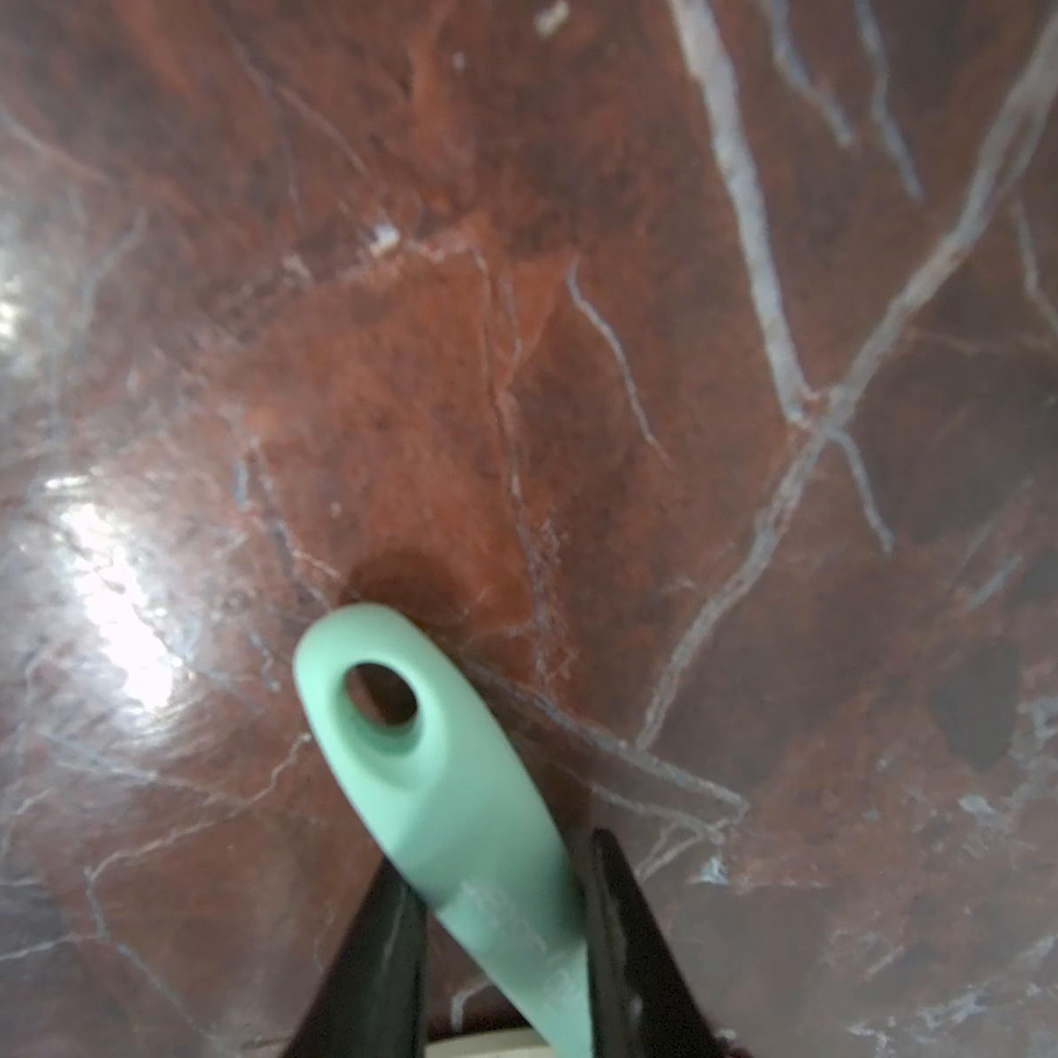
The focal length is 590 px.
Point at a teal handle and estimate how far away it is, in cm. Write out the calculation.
Location: (437, 784)
Edges: (400, 872), (535, 788)
Apparent size = sqrt((535 - 400)^2 + (872 - 788)^2) = 159 px
Physical size ≈ 2.1 cm
Distance = focal length * physical size / apparent size = 590 * 2.1 / 159 = 7.8 cm
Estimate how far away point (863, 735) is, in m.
0.095
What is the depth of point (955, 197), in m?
0.061
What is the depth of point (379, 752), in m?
0.079
